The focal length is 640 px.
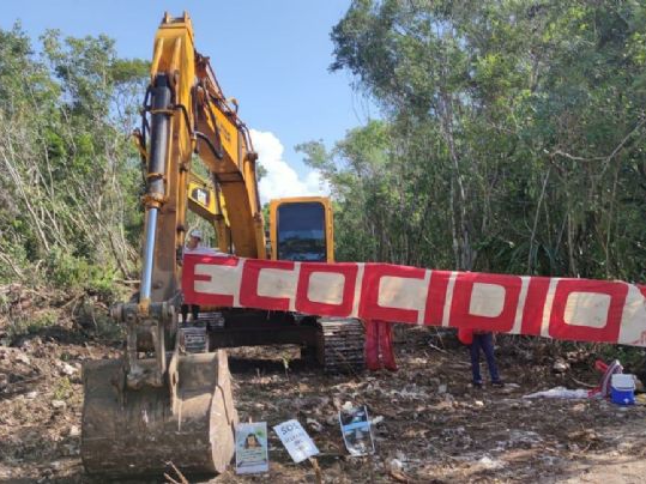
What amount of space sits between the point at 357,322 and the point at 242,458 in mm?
3866

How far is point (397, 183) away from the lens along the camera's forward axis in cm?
1968

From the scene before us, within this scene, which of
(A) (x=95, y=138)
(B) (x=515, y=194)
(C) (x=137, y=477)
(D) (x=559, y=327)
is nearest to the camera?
(C) (x=137, y=477)

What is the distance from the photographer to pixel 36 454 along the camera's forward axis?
16.7 feet

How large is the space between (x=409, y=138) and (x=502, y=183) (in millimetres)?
4974

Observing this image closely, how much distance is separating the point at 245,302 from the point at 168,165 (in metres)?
3.51

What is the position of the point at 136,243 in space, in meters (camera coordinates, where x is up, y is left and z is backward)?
(-0.07, 7.57, -25.45)

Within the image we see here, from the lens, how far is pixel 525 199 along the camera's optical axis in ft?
38.7

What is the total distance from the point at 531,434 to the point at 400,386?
6.77ft

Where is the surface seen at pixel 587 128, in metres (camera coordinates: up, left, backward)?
(1.53, -3.57, -8.80)

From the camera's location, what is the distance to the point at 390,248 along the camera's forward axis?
2048 centimetres

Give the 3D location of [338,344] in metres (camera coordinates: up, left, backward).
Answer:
(-1.30, -0.20, -8.12)

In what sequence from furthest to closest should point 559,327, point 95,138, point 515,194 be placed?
point 95,138
point 515,194
point 559,327

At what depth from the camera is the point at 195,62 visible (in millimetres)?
6348

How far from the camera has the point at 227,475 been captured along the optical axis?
463 cm

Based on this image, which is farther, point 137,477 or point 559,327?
point 559,327

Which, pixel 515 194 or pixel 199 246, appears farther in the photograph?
pixel 515 194

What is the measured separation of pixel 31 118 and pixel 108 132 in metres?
2.52

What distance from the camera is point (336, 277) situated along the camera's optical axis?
7851 mm

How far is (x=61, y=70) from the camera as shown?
64.3 feet

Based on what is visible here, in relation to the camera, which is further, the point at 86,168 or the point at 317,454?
the point at 86,168

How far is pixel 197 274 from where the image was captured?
7.98 metres

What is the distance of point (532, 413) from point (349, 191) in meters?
22.9
